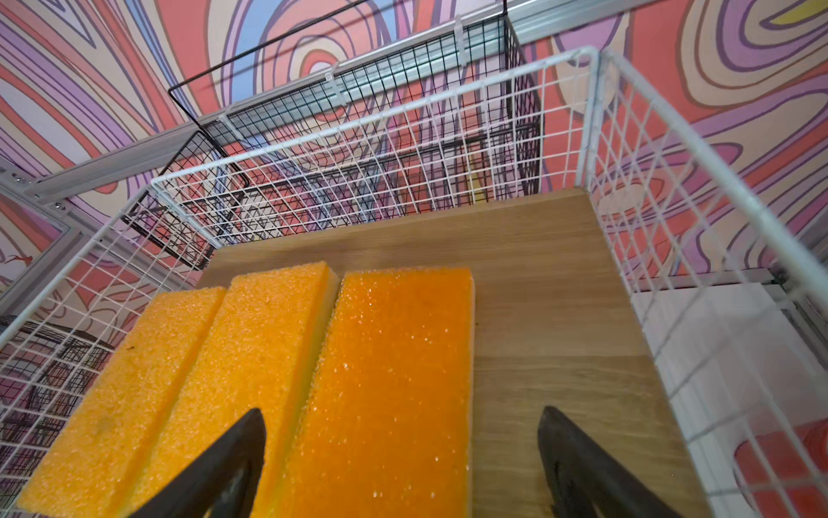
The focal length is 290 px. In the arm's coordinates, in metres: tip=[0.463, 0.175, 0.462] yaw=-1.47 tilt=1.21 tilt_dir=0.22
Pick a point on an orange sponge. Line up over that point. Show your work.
Orange sponge: at (377, 459)
Where the gripper would land: (414, 435)
Error right in the picture: about -0.015 m
Error up in the picture: about -0.007 m
Picture right, in the arm's axes = (cos(yaw), sin(yaw)) = (cos(-1.47), sin(-1.47)) = (0.101, -0.995)
Picture up, in the arm's axes = (-sin(yaw), cos(yaw)) = (0.995, 0.101)
Move = error right * picture right + error up * picture up = -0.015 * (0.101, -0.995) + (-0.007) * (0.995, 0.101) = (-0.008, 0.014) m
New position = tip + move = (0.463, 0.175) + (-0.008, 0.014) = (0.455, 0.189) m
Distance to move = sqrt((-0.008)^2 + 0.014^2) = 0.016 m
Lined up before the move (within 0.02 m)? 0.016 < 0.02, so yes
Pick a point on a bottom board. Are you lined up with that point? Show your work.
Bottom board: at (562, 353)
Where the gripper would land: (414, 435)
Error right in the picture: about 0.060 m
Error up in the picture: about 0.028 m
Picture right, in the arm's axes = (cos(yaw), sin(yaw)) = (cos(-1.47), sin(-1.47)) = (0.101, -0.995)
Picture up, in the arm's axes = (-sin(yaw), cos(yaw)) = (0.995, 0.101)
Move = error right * picture right + error up * picture up = 0.060 * (0.101, -0.995) + 0.028 * (0.995, 0.101) = (0.034, -0.057) m
New position = tip + move = (0.463, 0.175) + (0.034, -0.057) = (0.497, 0.118) m
Distance to move = sqrt(0.034^2 + (-0.057)^2) = 0.066 m
Lined up (within 0.02 m)? 0.066 >= 0.02, so no
